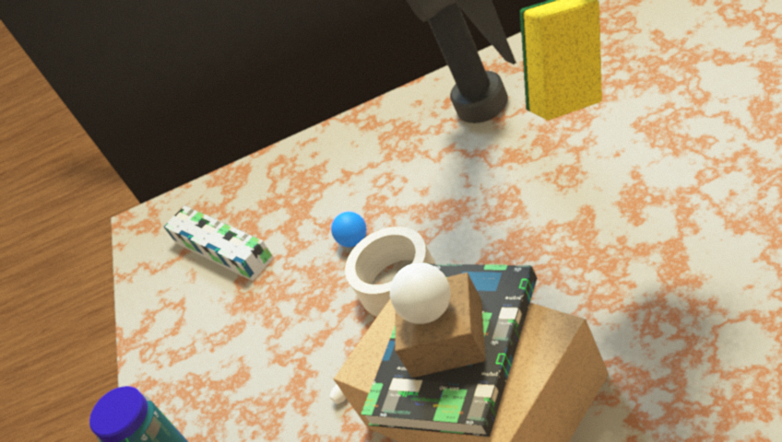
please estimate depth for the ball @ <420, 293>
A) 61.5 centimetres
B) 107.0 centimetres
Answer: B
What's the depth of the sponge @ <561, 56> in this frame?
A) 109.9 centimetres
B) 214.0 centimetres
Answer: A
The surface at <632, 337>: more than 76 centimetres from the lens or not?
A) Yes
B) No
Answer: A
